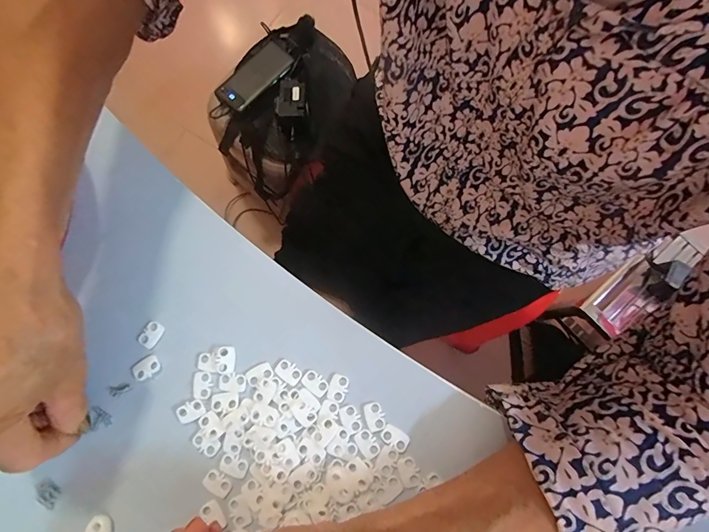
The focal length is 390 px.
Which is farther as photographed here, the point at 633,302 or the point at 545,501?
the point at 633,302

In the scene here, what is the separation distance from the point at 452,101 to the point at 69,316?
30.1 cm

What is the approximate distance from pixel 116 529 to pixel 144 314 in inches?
5.37

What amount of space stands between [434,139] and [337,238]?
163 mm

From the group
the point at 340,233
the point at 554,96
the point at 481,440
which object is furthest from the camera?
the point at 340,233

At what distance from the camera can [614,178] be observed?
239mm

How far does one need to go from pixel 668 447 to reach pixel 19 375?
1.079 ft

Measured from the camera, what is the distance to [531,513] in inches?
7.94

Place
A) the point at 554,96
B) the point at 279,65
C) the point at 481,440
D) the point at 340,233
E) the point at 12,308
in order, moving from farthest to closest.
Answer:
the point at 279,65 > the point at 340,233 > the point at 481,440 > the point at 554,96 > the point at 12,308

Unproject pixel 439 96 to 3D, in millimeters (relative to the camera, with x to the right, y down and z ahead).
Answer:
(69, -137, 315)

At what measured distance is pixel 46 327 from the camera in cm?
19.6

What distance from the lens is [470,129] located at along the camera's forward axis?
329mm

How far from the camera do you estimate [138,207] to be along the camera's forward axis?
11.43 inches

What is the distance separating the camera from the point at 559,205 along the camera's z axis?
1.047ft

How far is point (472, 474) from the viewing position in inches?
8.71

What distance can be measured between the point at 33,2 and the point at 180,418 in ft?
0.800

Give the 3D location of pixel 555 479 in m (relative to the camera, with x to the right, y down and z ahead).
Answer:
(0.105, 0.112, 0.204)

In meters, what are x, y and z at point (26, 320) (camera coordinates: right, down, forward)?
(-0.159, 0.027, 0.189)

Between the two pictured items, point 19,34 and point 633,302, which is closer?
point 19,34

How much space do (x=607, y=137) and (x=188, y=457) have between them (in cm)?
32.9

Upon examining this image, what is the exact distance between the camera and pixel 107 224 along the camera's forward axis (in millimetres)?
286

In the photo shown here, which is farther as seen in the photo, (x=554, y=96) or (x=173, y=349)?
(x=173, y=349)

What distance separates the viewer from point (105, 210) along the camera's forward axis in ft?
0.943
